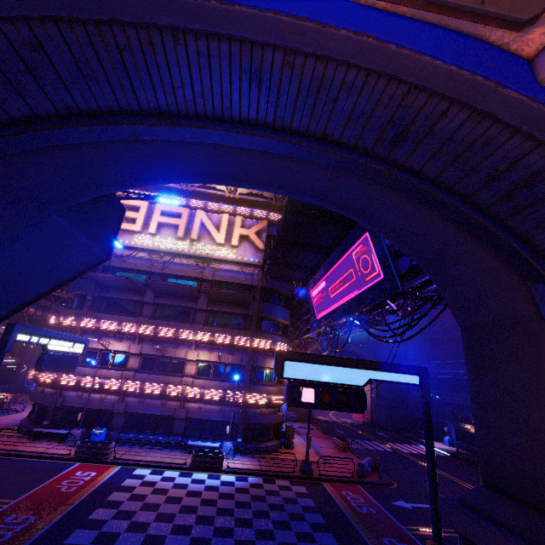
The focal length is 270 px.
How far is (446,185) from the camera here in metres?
5.82

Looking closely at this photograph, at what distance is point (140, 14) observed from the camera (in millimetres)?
3830

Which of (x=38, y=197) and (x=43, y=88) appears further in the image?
(x=38, y=197)

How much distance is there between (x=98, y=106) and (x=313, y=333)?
2477cm

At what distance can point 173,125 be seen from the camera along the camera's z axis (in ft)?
18.3

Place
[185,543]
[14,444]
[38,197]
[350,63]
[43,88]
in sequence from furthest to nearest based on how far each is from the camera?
[14,444]
[185,543]
[38,197]
[43,88]
[350,63]

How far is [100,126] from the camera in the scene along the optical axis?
539 cm

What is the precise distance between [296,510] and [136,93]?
19.1 metres

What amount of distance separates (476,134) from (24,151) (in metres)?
9.08

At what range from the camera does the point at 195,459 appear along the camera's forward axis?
18.8m

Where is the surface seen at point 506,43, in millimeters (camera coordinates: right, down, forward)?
(3545, -3468, 4133)

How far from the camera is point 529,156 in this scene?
4.61 meters

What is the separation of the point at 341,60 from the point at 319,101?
0.99m

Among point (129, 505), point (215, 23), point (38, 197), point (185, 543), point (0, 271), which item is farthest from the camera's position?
point (129, 505)

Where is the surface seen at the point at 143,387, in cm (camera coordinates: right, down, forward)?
(-1070, 957, 2259)

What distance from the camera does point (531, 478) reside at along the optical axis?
566cm

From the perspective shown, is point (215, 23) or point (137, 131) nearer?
point (215, 23)

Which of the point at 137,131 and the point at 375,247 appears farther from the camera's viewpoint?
the point at 375,247

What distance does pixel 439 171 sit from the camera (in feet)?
18.5

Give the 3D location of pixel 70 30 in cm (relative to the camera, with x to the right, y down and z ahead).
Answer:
(-306, -367, 412)

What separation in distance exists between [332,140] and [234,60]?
7.97 feet

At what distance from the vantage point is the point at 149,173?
7867 millimetres

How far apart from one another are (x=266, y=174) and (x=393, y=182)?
360 cm
